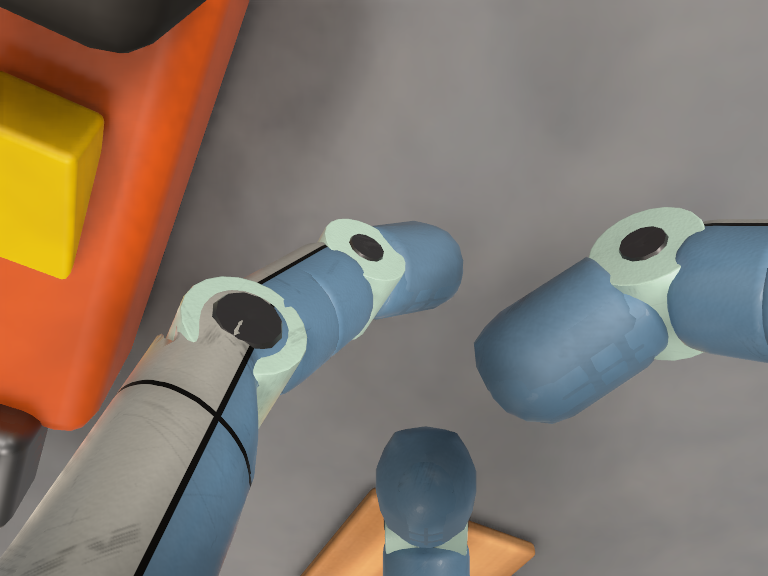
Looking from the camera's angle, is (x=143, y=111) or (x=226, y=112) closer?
(x=143, y=111)

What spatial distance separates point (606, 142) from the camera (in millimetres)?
194

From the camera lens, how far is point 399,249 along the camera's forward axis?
0.117m

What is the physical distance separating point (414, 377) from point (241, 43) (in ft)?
0.451

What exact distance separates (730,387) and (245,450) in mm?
236

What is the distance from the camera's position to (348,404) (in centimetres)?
26.2

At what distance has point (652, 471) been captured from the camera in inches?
11.06

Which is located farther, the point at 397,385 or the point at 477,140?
the point at 397,385

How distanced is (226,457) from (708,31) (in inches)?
6.88

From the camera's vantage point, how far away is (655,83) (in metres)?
0.184

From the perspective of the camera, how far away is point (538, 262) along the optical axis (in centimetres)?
22.0

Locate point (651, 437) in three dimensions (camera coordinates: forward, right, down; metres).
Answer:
(0.268, 0.113, 0.063)

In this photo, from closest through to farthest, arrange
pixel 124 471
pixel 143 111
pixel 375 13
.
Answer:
pixel 124 471
pixel 143 111
pixel 375 13

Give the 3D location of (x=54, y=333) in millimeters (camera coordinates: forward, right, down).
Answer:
(178, -92, 13)

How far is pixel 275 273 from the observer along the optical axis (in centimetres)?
9.6

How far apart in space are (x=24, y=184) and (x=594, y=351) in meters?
0.123

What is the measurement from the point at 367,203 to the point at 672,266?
134 mm

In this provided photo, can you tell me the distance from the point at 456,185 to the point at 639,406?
0.126 metres

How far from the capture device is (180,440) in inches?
2.61

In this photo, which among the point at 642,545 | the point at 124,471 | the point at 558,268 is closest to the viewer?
the point at 124,471

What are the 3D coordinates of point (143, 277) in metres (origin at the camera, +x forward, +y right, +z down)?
(0.183, -0.069, -0.003)

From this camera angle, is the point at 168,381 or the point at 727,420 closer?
the point at 168,381

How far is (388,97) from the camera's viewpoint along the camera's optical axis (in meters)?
0.188
